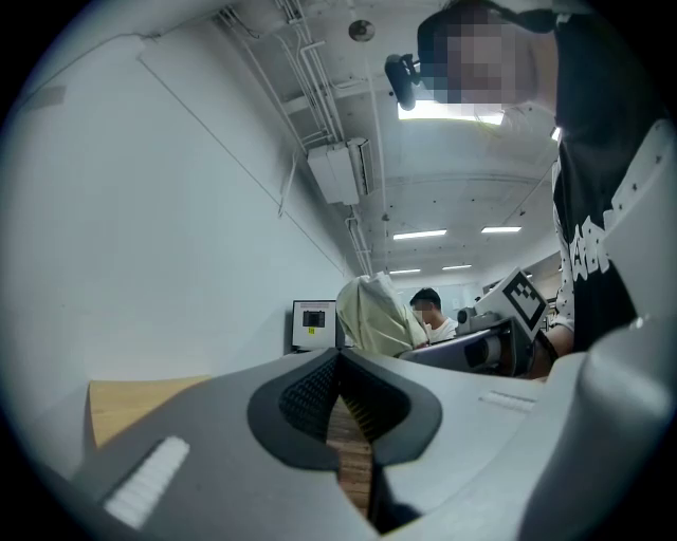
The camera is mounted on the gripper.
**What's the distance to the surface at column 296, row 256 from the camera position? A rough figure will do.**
About 1.8 metres

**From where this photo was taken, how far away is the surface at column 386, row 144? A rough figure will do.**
About 2.0 metres

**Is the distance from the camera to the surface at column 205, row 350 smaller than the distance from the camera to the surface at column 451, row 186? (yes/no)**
Yes

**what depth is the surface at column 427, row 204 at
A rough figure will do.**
About 3.7 metres

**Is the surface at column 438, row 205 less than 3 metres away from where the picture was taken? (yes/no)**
No

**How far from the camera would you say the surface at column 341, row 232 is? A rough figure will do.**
About 4.2 metres

